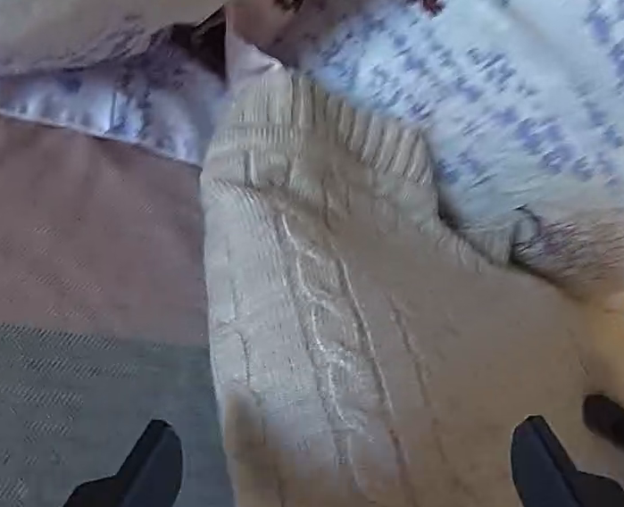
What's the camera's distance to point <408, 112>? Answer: 222 millimetres
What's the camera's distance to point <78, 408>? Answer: 133 millimetres
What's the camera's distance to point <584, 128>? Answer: 229 millimetres
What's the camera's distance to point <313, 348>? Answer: 157 millimetres
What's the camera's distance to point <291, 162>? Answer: 192 millimetres
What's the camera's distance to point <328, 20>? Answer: 205 millimetres
